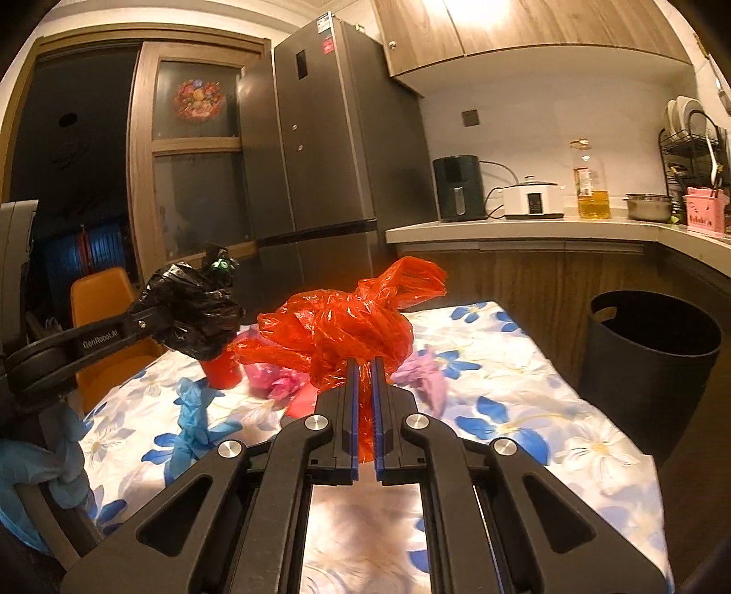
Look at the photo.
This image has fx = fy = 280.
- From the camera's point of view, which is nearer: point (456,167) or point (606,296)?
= point (606,296)
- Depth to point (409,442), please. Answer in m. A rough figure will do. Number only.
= 0.08
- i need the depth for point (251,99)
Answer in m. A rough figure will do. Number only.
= 1.06
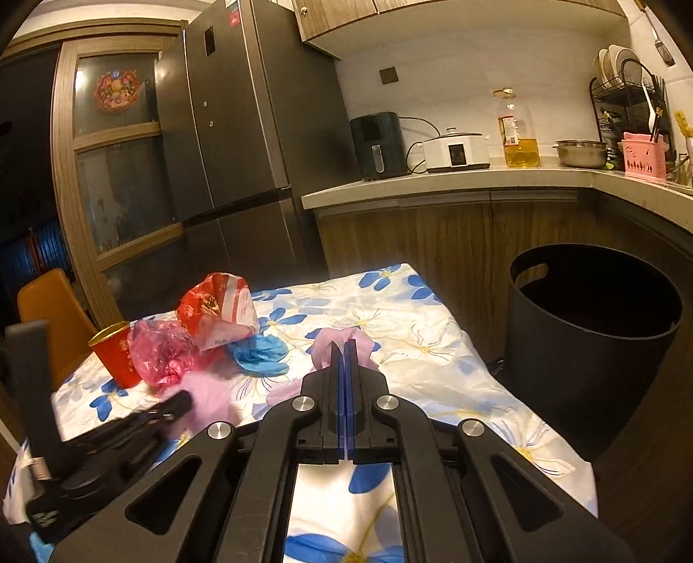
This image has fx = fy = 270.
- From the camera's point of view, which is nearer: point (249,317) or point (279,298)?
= point (249,317)
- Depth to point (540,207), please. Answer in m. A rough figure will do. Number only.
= 0.62
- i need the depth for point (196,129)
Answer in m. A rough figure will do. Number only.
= 0.87
